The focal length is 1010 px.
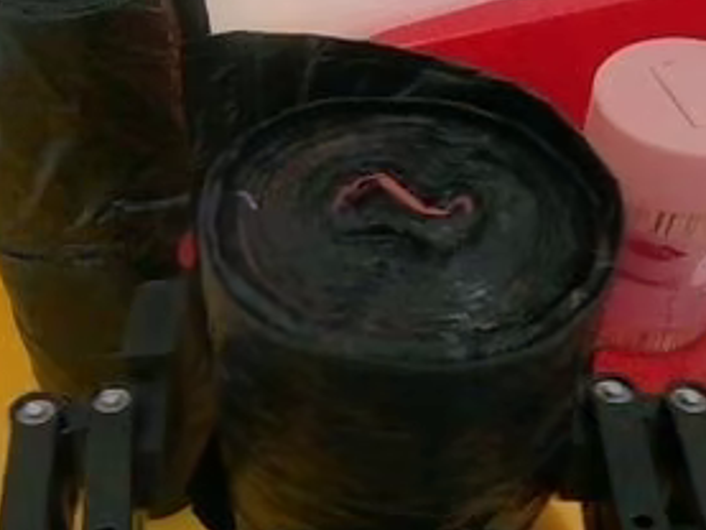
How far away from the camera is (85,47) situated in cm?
16.6

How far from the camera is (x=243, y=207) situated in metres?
0.134

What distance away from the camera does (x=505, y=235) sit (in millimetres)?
130

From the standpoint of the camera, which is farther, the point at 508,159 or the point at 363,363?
the point at 508,159

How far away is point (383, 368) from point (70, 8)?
0.086 meters

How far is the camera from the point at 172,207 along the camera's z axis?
0.203m

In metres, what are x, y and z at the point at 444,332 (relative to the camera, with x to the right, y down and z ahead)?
(0.011, 0.008, 0.118)

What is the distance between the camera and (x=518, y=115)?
0.145 metres

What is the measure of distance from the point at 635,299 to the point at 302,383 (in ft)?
0.658

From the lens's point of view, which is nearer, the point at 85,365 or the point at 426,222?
the point at 426,222

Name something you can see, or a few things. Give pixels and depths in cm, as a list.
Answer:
- garbage bag (409, 317): 12.0 cm

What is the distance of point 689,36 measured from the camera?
356mm

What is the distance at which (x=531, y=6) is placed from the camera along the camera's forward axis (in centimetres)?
33.6

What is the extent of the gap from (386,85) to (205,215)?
35 millimetres

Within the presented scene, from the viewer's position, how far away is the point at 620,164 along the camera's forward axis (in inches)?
10.59

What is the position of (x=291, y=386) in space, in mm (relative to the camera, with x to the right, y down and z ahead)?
(-7, 15, 123)

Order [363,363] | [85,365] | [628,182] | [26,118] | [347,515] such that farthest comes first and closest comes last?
[628,182] → [85,365] → [26,118] → [347,515] → [363,363]

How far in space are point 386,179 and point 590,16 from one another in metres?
0.223
